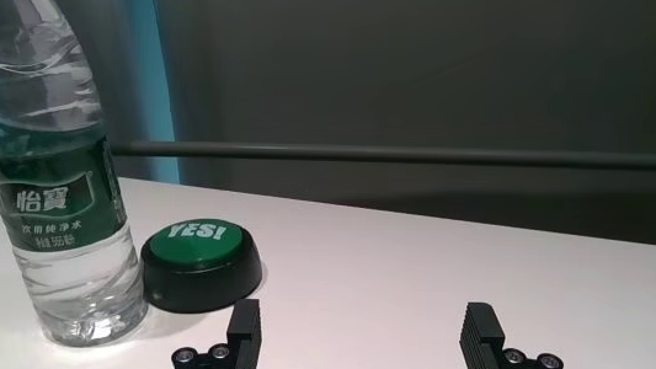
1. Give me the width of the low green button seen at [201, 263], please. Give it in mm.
Around 78 mm across.
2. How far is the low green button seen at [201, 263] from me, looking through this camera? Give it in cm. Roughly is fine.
Approximately 32 cm.
